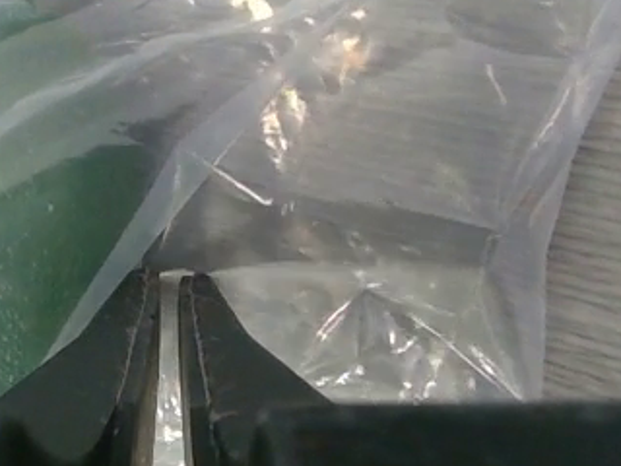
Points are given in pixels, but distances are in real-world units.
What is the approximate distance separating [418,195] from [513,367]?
0.122 ft

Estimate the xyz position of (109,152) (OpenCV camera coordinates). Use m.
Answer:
(-0.048, -0.019, 0.176)

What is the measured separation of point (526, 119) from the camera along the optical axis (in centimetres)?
14.4

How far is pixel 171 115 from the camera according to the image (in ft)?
0.556

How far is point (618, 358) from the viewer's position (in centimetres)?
14.8

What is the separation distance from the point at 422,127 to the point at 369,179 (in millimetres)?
15

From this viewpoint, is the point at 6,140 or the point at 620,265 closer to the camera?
the point at 620,265

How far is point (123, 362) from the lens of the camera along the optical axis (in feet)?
0.316

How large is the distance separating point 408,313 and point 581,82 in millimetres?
55

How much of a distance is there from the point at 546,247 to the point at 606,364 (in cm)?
2.3

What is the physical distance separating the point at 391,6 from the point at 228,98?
3.9 cm

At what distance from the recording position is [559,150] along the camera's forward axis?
143mm

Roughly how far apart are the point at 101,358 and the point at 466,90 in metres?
0.086

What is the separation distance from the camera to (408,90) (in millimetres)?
151

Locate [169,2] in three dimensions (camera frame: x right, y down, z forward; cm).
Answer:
(-3.1, -5.1, 16.4)

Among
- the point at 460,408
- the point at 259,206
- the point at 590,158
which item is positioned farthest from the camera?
the point at 259,206

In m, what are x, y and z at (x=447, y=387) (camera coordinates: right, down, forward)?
(0.026, 0.031, 0.160)

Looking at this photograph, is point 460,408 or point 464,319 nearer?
point 460,408

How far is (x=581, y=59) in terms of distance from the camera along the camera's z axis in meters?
0.139

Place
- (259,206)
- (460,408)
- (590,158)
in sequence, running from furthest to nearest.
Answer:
1. (259,206)
2. (590,158)
3. (460,408)

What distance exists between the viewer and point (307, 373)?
16.9 cm

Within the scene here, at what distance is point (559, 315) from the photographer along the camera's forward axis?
15.0 cm
